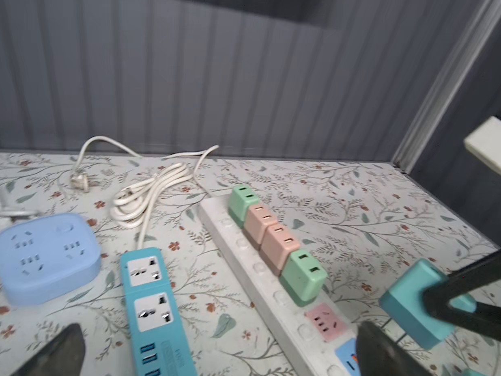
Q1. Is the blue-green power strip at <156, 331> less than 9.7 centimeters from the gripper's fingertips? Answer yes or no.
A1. no

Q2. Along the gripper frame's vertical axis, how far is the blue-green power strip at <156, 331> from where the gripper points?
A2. 15.0 centimeters down

